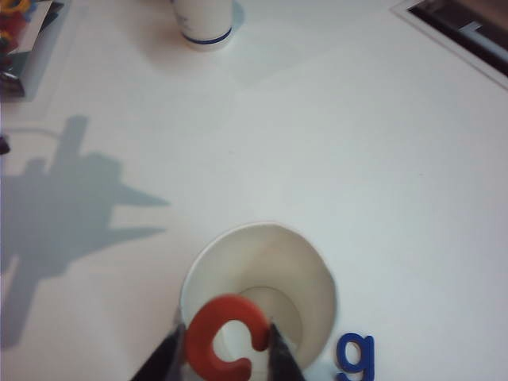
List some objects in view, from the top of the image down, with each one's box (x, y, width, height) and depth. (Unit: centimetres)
- white cup: [171, 0, 62, 51]; 34.9 cm
- white paper cup: [180, 223, 157, 157]; 21.5 cm
- blue plastic letter: [337, 333, 38, 48]; 22.1 cm

